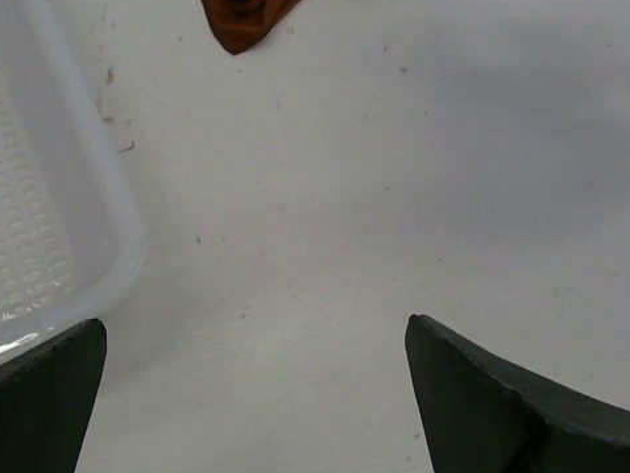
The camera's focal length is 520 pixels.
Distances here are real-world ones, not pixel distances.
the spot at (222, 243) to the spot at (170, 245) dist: 37 mm.
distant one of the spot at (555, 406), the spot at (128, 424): The spot at (128, 424).
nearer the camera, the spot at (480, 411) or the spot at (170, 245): The spot at (480, 411).
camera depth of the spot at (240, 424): 328 mm.
